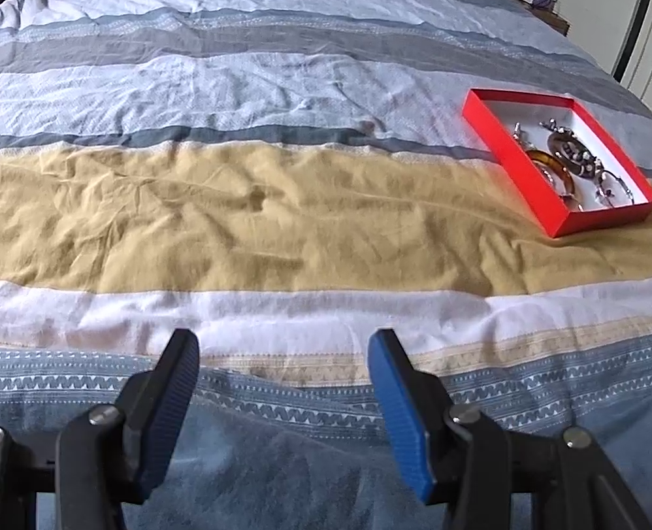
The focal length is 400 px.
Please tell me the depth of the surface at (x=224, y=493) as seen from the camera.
16.0 centimetres
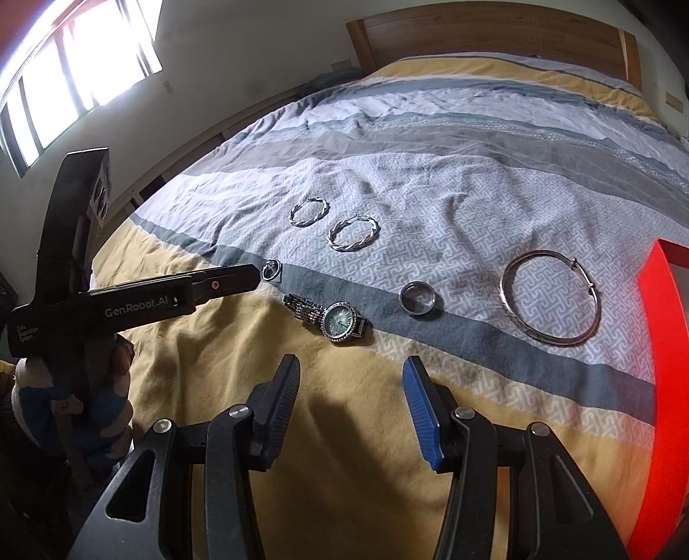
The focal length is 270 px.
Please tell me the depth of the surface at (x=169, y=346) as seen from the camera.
17.9 centimetres
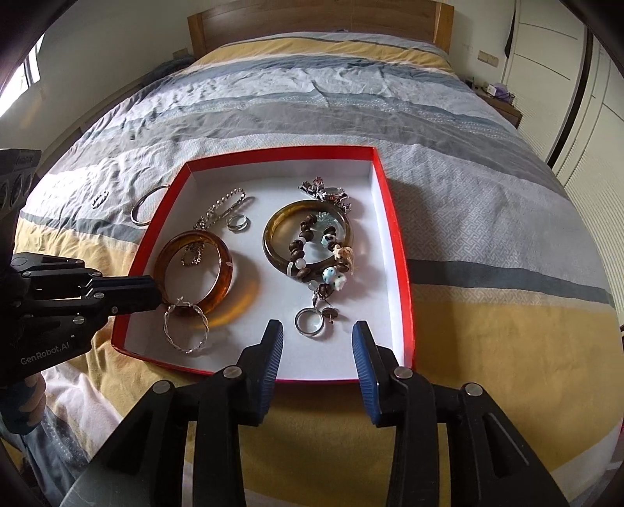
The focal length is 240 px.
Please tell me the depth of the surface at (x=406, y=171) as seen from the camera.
24.6 centimetres
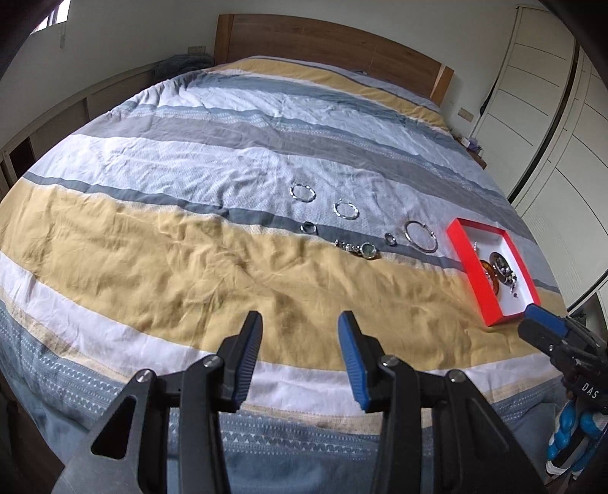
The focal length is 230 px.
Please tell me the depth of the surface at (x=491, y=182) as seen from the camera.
73.9 centimetres
